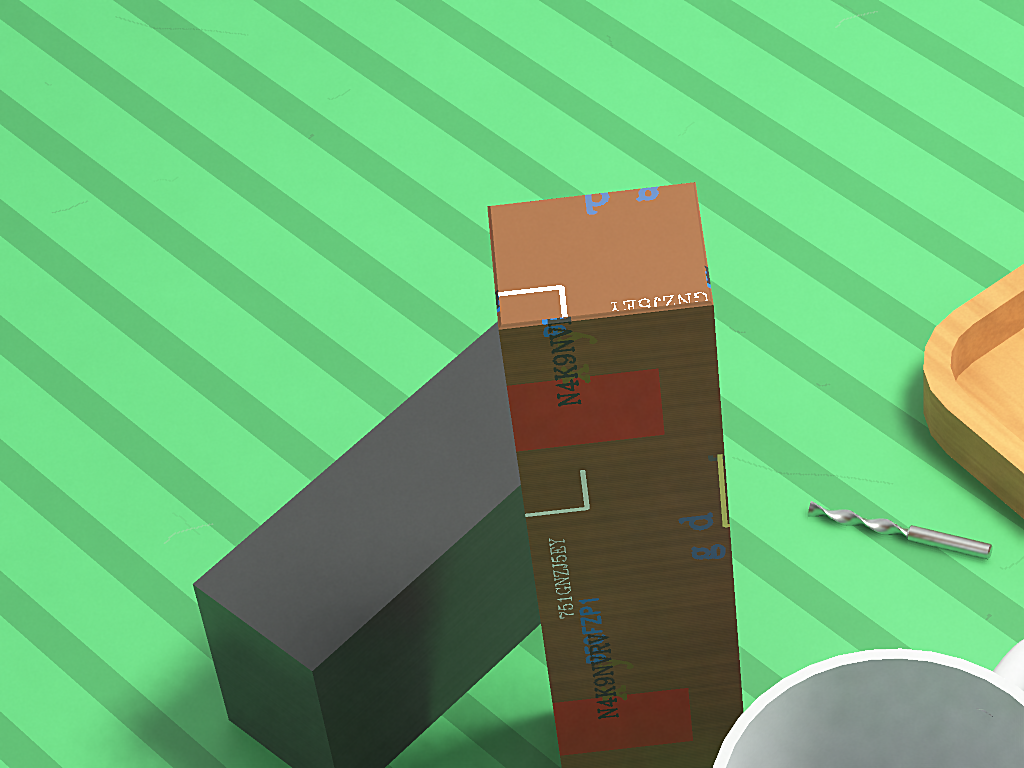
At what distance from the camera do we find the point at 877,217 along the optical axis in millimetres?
1069

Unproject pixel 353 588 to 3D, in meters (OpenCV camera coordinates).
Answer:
(-0.042, 0.054, 0.914)

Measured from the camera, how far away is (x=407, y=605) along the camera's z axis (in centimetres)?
91.8

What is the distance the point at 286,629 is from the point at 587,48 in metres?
0.29

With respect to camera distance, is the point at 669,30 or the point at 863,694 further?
the point at 669,30

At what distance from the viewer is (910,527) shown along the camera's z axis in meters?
0.98

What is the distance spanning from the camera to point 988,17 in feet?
3.68

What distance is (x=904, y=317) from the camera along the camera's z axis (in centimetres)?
104.1

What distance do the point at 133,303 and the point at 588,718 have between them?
0.824 feet

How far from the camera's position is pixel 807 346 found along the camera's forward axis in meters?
1.04

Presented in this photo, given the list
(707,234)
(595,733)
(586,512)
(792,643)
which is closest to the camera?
(586,512)

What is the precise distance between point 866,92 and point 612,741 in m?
0.29

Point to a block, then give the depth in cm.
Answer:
(381, 580), 91.5 cm

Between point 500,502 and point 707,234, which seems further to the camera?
point 707,234

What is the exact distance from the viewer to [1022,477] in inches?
38.35

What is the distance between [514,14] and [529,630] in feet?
0.84

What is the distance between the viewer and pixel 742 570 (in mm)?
984

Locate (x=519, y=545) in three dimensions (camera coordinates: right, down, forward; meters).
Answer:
(0.002, 0.044, 0.947)
